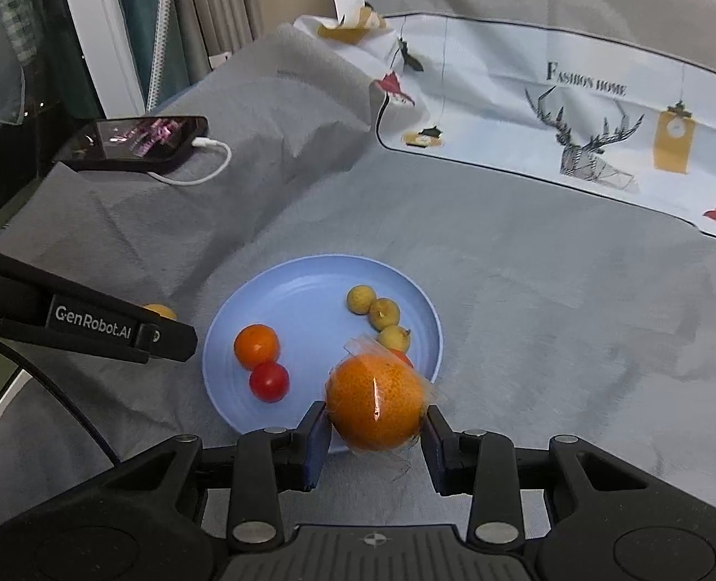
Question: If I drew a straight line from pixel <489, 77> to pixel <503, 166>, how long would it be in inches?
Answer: 6.2 inches

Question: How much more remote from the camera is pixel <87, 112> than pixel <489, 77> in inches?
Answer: 36.1 inches

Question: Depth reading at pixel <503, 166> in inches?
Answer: 20.6 inches

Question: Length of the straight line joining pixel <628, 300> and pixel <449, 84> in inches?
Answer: 16.5 inches

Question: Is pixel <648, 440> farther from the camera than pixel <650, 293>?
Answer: No

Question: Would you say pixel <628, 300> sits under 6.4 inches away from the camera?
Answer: No

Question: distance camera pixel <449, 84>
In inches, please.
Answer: 22.6 inches

